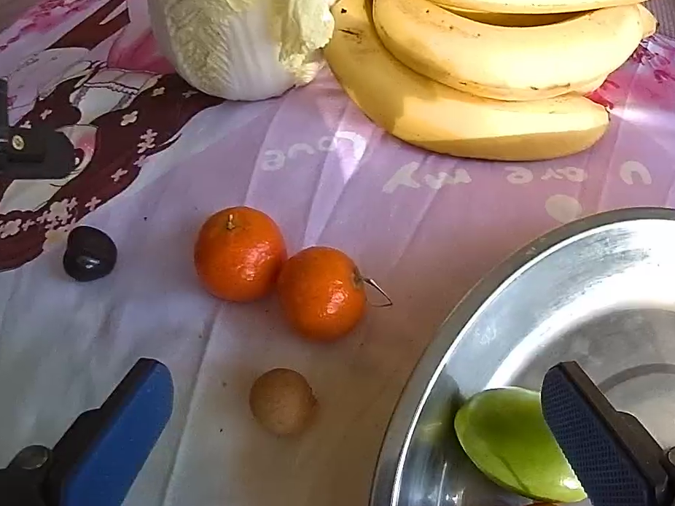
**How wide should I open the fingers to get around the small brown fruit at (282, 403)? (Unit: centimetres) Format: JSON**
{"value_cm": 2.5}

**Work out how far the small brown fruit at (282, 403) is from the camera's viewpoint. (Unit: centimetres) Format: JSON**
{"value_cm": 15.1}

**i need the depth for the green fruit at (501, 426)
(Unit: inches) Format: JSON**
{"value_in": 5.2}

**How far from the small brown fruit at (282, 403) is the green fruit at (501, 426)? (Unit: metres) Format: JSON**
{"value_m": 0.076}

